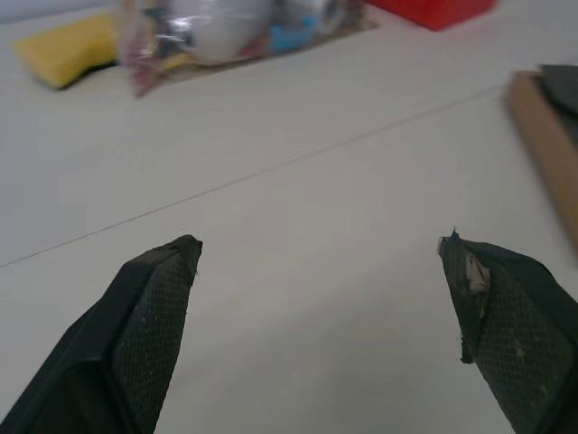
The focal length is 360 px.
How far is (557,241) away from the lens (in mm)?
209

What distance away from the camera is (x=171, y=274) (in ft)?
0.269

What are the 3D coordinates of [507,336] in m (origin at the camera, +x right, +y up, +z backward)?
(0.044, -0.024, -0.070)

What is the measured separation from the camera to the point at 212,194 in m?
0.243

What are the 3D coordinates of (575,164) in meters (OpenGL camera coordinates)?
(0.173, 0.033, -0.212)

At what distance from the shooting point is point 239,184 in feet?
0.815

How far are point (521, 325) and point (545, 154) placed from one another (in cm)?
22.3

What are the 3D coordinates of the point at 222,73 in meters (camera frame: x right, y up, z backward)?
(-0.064, 0.141, -0.346)

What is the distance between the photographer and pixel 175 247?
0.090m

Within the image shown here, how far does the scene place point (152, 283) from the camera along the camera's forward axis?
0.071 metres

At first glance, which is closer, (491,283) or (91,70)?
(491,283)

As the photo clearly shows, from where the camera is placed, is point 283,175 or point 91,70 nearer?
point 283,175

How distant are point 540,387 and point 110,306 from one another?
7.8 centimetres

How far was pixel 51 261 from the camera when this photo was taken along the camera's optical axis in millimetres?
210

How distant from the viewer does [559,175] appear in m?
0.222

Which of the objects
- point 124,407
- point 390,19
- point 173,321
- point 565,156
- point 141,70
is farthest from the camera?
point 390,19

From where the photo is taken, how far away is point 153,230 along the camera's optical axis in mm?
223

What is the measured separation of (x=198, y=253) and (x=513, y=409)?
84 mm

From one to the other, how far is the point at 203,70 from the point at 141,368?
327 millimetres

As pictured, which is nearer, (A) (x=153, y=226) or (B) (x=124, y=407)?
(B) (x=124, y=407)

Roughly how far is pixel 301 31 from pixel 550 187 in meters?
0.260

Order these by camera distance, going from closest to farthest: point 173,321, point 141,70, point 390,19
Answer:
point 173,321
point 141,70
point 390,19
